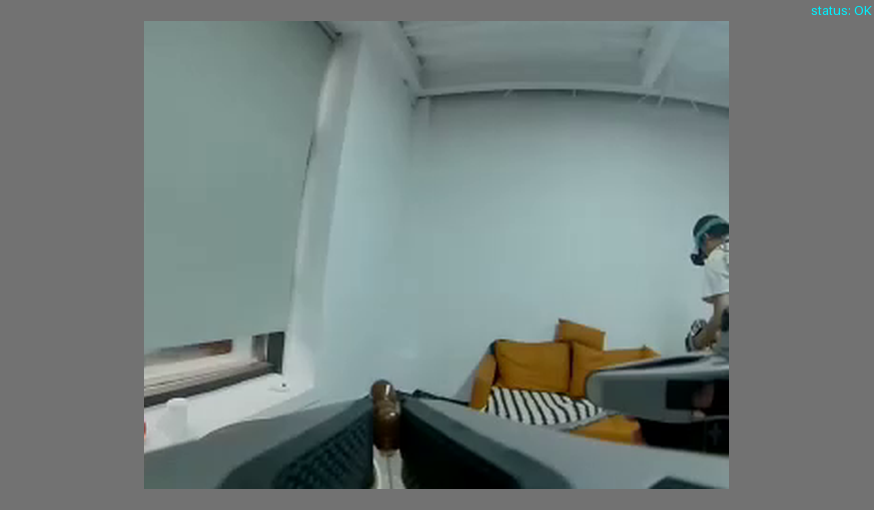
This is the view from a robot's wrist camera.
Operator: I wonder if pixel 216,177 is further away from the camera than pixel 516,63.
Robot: No
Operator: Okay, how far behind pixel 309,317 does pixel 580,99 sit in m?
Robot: Approx. 0.85 metres
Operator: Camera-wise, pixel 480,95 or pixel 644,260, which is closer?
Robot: Pixel 644,260
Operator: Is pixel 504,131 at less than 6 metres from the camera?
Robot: Yes
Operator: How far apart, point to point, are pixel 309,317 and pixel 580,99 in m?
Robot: Approx. 2.74 metres
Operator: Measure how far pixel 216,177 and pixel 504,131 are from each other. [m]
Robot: Approx. 2.21 metres
